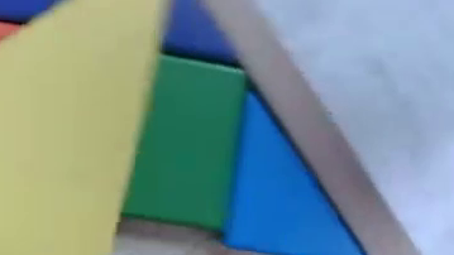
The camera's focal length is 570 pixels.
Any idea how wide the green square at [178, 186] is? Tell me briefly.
Somewhere near 2.0 cm.

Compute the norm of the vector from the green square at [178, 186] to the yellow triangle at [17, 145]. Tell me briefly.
About 3.5 cm, straight-line.

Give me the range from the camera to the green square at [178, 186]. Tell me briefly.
12.2 cm or so.

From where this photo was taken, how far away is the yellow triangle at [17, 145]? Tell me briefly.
11.9 cm, roughly.

